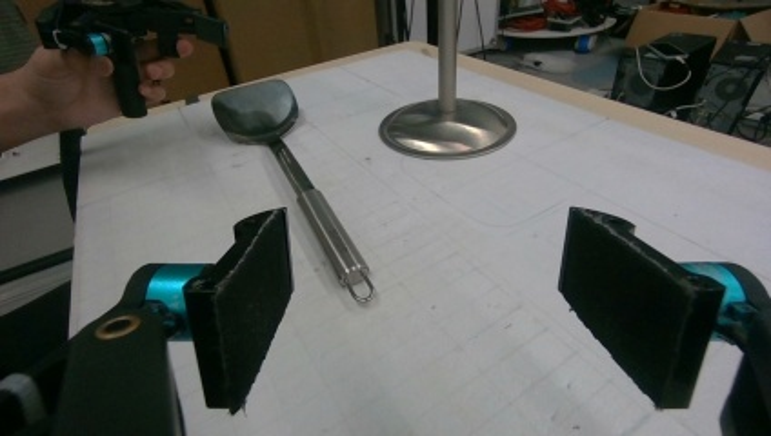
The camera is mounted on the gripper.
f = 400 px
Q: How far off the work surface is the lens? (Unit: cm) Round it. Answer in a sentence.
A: The camera is 19 cm above the work surface.
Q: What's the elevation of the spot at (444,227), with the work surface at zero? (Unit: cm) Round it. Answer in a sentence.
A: Measured up from the work surface, the spot at (444,227) is at 0 cm.
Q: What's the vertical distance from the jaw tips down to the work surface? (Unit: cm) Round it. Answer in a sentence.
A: The tool tip's height over the work surface is 12 cm.
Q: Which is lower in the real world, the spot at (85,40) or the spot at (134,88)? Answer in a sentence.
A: Of the spot at (85,40) and the spot at (134,88), the spot at (134,88) is lower.
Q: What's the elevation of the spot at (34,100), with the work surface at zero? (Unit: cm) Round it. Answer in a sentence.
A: Relative to the work surface, the height of the spot at (34,100) is 8 cm.
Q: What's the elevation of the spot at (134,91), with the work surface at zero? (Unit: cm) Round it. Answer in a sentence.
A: The spot at (134,91) is 8 cm above the work surface.
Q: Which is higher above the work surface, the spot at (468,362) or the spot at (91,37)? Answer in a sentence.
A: Of the spot at (468,362) and the spot at (91,37), the spot at (91,37) is higher.
